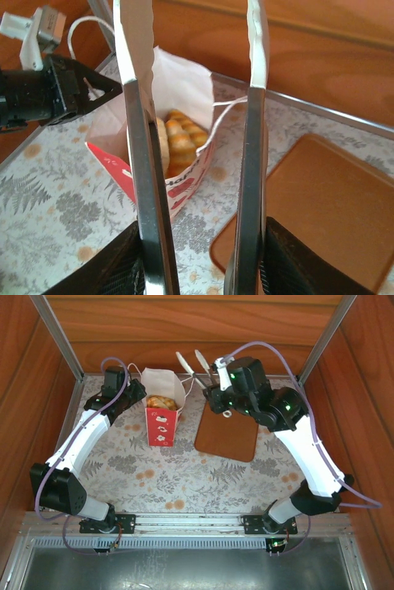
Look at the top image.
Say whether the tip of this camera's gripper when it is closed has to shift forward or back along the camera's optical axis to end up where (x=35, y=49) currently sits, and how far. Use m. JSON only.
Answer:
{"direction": "forward", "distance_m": 0.179}

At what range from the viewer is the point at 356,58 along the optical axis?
51.0 cm

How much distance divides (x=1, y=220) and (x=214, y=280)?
0.505 meters

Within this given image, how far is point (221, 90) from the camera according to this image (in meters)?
0.685

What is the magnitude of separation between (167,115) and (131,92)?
44.0 cm

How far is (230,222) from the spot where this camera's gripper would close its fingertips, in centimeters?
42.5

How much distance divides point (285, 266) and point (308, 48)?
0.594 meters

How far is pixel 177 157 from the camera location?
0.416m

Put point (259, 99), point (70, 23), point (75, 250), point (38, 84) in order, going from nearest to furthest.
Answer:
point (259, 99)
point (38, 84)
point (75, 250)
point (70, 23)

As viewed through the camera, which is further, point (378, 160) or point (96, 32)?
point (96, 32)

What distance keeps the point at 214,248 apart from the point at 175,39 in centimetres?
59.4

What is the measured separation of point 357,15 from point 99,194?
0.651m

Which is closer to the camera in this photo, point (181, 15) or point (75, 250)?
point (75, 250)

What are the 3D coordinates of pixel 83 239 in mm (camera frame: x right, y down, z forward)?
(-247, 195, 513)

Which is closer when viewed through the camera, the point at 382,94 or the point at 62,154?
the point at 382,94

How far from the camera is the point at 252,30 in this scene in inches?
4.36

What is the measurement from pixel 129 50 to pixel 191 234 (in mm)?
456

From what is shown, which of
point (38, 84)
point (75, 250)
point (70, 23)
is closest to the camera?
point (38, 84)

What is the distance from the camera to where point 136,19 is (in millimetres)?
103

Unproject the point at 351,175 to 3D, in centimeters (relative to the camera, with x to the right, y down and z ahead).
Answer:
(33.8, 5.7, 52.3)

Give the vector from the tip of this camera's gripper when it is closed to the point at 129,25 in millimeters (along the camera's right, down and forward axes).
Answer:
(-31, -84, 4)

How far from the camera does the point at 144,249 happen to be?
7.5cm

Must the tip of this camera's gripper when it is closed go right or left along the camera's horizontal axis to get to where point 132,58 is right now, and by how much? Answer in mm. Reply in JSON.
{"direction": "left", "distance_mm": 29}

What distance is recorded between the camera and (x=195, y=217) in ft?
1.690

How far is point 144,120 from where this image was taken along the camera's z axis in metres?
0.086

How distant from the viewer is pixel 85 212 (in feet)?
1.778

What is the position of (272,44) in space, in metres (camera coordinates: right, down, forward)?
(0.182, -0.258, 0.579)
